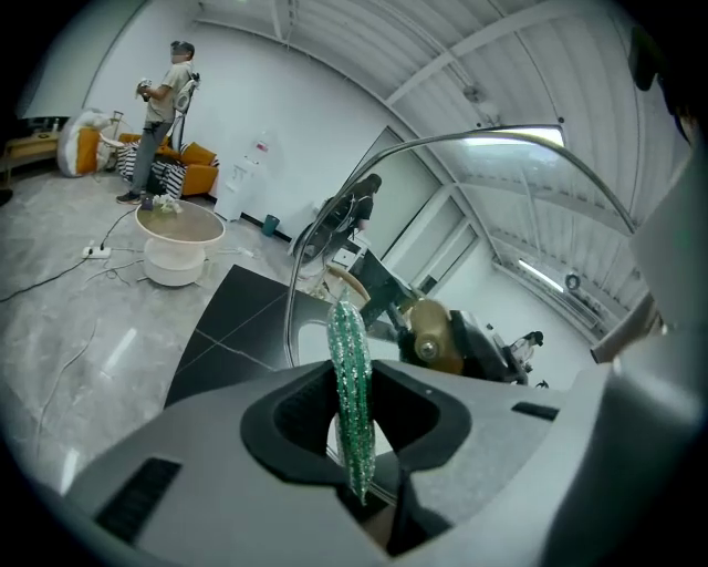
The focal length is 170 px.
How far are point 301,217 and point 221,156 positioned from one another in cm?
159.1

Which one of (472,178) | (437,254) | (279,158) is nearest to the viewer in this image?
(279,158)

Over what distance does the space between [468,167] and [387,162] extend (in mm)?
1441

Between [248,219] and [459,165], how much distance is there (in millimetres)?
3785

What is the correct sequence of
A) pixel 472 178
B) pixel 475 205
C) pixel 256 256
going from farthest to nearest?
pixel 475 205, pixel 472 178, pixel 256 256

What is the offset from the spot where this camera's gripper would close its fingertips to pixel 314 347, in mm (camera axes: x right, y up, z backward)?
(-83, -85, -220)

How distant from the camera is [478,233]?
11.248 ft

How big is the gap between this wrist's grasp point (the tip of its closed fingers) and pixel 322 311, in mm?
341

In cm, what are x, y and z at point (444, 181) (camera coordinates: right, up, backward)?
(181.5, 194.5, -271.7)

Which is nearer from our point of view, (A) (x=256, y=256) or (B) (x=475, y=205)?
(A) (x=256, y=256)

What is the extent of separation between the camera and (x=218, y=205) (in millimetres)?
1833

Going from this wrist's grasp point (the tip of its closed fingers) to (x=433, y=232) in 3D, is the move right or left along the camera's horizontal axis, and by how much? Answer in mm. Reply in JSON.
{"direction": "right", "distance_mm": 1789}

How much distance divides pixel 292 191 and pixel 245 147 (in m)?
0.924

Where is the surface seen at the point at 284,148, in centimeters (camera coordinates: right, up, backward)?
(-96.0, 192.4, -196.2)

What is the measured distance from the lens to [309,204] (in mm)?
2482

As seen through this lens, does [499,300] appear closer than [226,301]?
No

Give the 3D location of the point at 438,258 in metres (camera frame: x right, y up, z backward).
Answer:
(2.032, 0.517, -3.589)

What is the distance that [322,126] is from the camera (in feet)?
6.270

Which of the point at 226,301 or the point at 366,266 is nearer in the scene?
the point at 226,301

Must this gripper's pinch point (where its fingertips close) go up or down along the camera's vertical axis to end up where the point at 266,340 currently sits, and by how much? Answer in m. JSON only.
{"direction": "down", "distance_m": 0.052}

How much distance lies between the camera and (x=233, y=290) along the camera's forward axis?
0.304m

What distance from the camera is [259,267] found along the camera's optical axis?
166.5cm

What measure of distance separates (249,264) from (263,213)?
1219mm

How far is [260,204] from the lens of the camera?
2275 mm

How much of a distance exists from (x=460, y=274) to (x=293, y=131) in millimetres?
4681

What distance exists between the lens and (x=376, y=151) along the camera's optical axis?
7.566 ft

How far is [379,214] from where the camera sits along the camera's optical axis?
295.2cm
